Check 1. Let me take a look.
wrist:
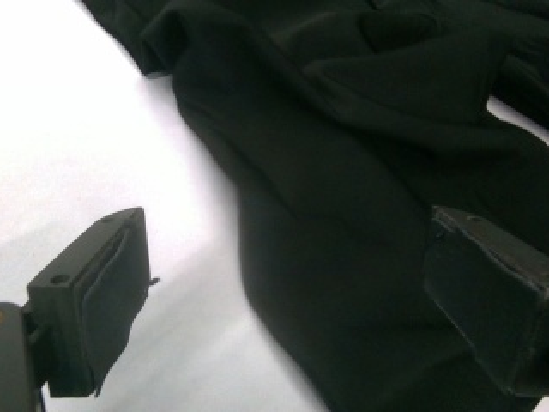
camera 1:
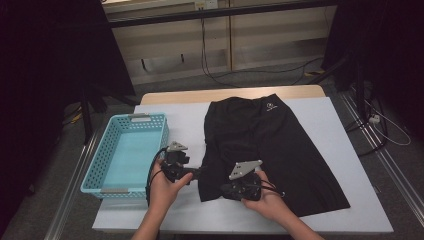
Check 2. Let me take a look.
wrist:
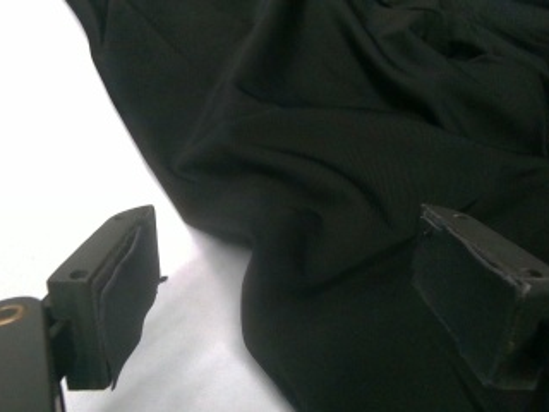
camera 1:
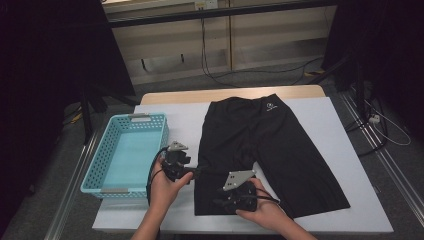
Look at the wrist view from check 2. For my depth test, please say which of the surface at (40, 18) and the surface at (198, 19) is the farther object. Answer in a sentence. The surface at (198, 19) is the more distant one.
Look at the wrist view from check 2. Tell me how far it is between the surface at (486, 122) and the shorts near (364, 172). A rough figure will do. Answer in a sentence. That's roughly 3 inches.
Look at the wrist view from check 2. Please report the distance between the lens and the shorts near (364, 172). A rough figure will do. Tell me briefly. 7 inches from the camera.
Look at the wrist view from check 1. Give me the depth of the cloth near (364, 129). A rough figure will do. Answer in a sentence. The depth is 7 inches.
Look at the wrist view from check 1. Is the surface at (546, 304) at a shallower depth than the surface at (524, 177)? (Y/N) Y
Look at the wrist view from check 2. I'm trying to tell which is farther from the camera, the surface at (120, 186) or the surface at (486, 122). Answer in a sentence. The surface at (486, 122) is deeper.
